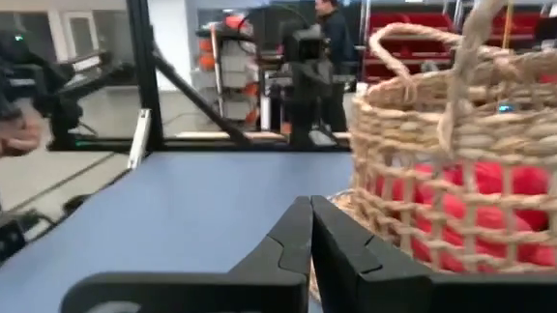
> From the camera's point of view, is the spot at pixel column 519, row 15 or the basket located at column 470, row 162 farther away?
spot at pixel column 519, row 15
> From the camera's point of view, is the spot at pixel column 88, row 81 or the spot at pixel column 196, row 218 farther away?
spot at pixel column 88, row 81
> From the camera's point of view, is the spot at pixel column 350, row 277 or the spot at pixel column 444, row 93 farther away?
spot at pixel column 444, row 93
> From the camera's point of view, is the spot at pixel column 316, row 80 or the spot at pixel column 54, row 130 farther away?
spot at pixel column 54, row 130
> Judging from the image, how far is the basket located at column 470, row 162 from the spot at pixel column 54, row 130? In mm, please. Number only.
880
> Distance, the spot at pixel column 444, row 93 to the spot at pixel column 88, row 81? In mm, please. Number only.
733
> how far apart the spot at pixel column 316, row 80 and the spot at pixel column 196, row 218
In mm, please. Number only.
305
